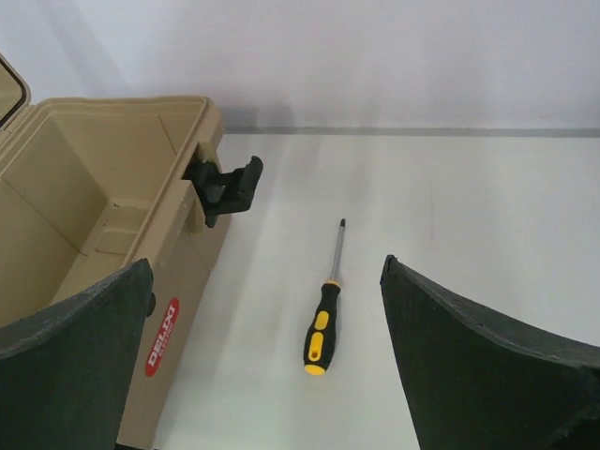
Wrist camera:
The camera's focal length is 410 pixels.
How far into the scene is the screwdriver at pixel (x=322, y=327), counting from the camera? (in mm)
407 millimetres.
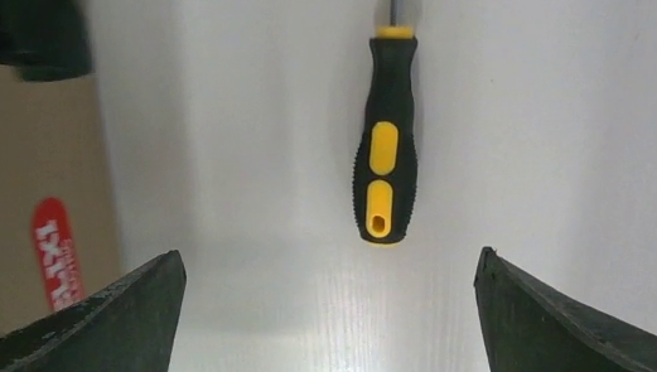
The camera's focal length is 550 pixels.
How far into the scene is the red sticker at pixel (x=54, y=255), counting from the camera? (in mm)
240 millimetres.
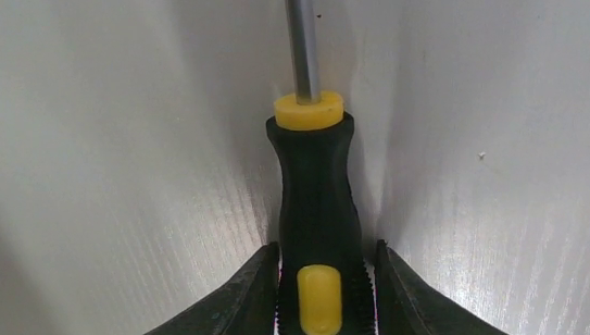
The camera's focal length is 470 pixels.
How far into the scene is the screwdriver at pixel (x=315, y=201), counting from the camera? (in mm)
120 millimetres.
